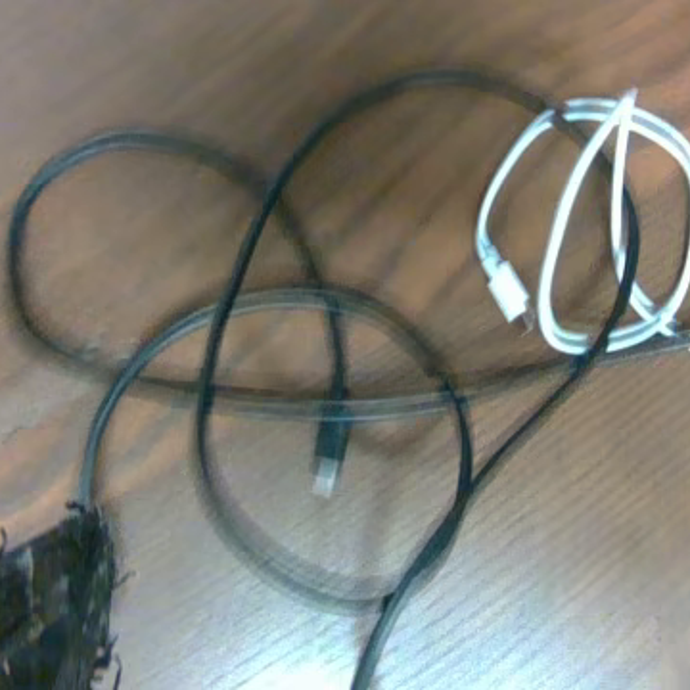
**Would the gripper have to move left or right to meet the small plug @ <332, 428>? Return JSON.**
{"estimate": "left"}

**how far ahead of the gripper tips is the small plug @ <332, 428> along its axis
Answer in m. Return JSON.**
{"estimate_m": 0.125}

